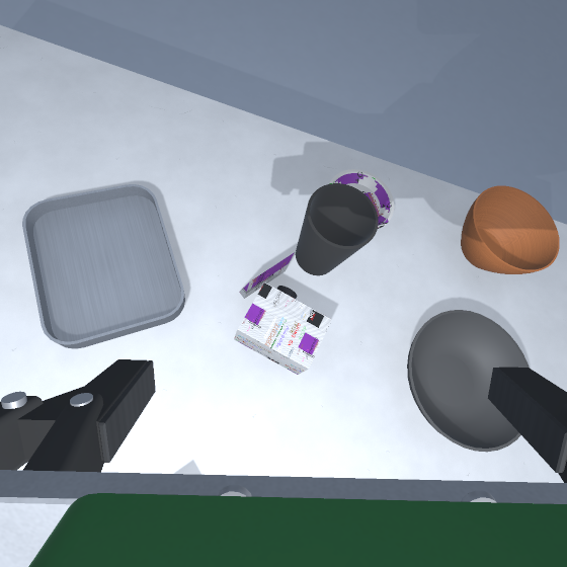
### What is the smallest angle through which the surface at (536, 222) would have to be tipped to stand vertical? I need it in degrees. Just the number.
17

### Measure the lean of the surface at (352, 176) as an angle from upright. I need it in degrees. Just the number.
43

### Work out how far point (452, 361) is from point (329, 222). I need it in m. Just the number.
0.217

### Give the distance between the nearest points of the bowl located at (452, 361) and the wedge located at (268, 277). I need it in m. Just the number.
0.155

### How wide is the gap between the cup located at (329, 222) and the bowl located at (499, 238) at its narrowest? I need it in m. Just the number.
0.144

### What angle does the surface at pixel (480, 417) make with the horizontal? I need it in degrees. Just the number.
37

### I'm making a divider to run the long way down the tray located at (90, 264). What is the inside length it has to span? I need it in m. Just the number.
0.155

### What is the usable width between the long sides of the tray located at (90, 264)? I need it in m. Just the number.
0.128

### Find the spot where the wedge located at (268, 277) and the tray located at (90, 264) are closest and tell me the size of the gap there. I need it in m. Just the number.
0.059

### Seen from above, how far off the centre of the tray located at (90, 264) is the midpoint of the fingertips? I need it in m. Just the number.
0.206

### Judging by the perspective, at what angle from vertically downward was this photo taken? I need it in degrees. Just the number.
23

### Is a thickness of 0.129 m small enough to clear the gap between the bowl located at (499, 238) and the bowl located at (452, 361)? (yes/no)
No

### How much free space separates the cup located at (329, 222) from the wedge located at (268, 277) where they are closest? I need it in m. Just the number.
0.012

